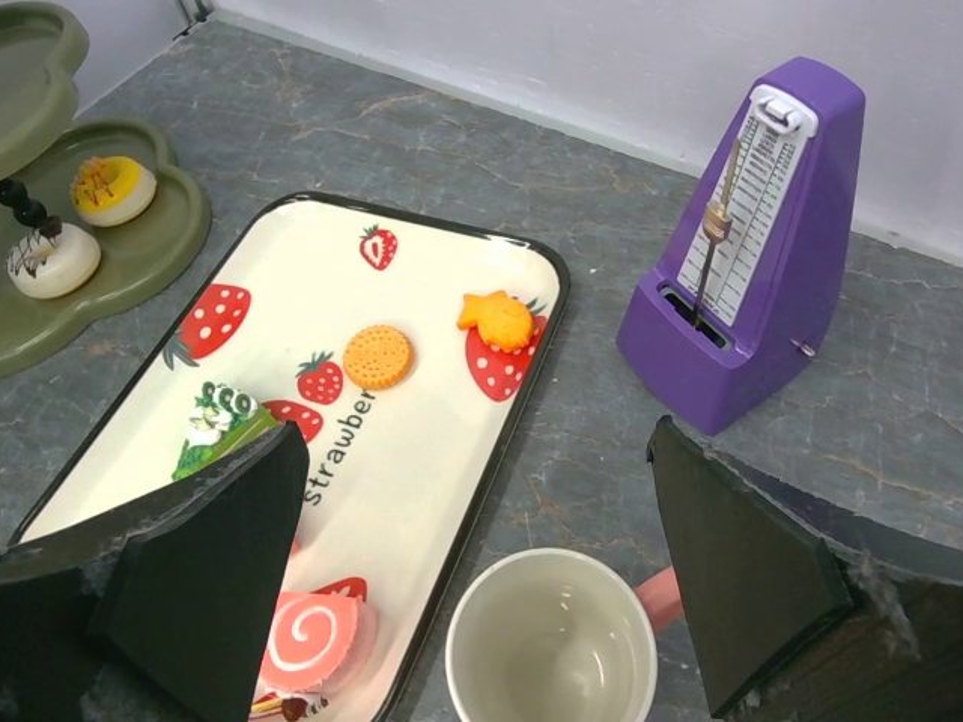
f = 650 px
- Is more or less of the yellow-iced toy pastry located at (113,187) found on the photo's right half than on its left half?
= less
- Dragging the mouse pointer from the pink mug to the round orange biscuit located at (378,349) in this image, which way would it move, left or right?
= left
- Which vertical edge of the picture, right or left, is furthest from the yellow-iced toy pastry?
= right
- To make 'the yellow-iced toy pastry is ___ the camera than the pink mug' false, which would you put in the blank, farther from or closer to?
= closer to
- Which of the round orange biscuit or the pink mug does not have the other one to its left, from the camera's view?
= the round orange biscuit
